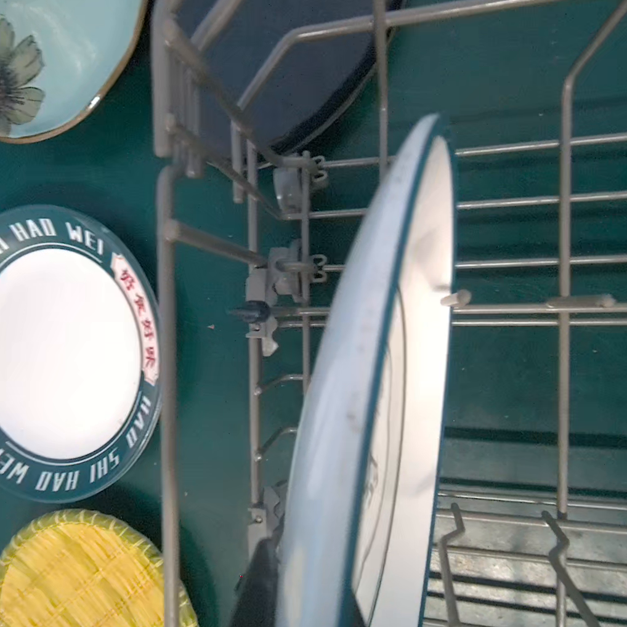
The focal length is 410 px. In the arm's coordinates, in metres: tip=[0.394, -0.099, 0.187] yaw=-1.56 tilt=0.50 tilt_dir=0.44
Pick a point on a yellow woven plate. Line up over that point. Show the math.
Yellow woven plate: pixel (77, 574)
Going straight down, the gripper lands at: (349, 401)
Error right in the picture ≈ -0.203 m
Error up in the picture ≈ -0.129 m
Picture right, in the arm's axes = (cos(yaw), sin(yaw)) = (cos(-1.56), sin(-1.56)) = (0.011, -1.000)
Picture up, in the arm's axes = (-sin(yaw), cos(yaw)) = (1.000, 0.011)
Move = error right * picture right + error up * picture up = -0.203 * (0.011, -1.000) + (-0.129) * (1.000, 0.011) = (-0.131, 0.202) m
New position = tip + move = (0.394, -0.099) + (-0.131, 0.202) = (0.263, 0.103) m
Length of the move = sqrt((-0.131)^2 + 0.202^2) = 0.241 m
Lined up before the move (within 0.02 m)? 0.241 >= 0.02, so no
